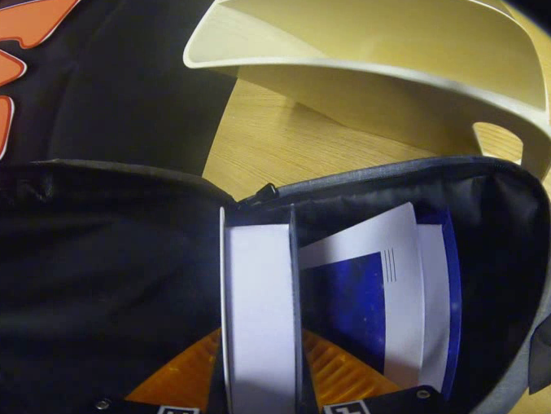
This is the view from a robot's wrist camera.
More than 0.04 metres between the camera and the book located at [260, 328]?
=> yes
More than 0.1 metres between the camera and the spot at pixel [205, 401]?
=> no
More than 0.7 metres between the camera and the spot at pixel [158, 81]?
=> no
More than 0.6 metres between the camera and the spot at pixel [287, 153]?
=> no
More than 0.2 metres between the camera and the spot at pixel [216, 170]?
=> yes
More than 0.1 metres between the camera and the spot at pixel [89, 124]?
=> yes
